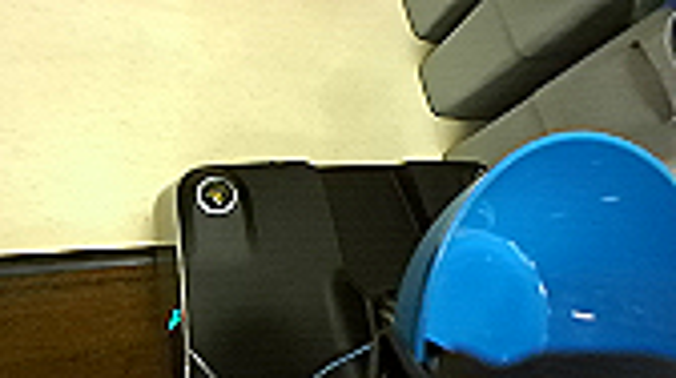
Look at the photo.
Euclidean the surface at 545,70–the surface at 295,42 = 641 mm
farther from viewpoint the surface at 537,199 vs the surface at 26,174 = the surface at 26,174
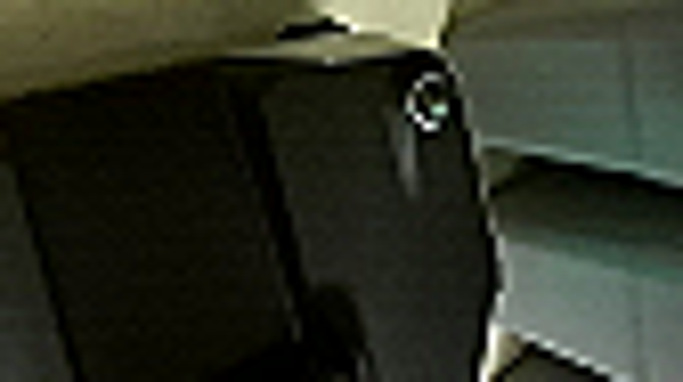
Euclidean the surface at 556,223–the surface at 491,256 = 285 mm
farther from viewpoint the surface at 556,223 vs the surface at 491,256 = the surface at 556,223
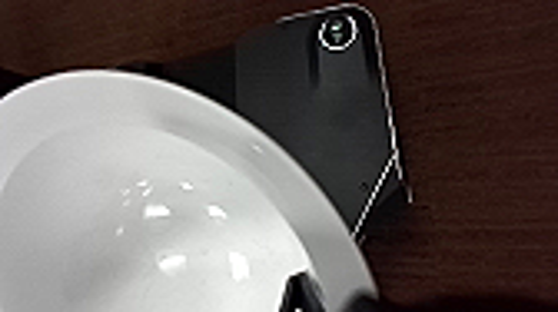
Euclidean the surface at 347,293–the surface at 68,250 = 138 mm
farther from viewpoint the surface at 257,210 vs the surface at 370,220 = the surface at 370,220
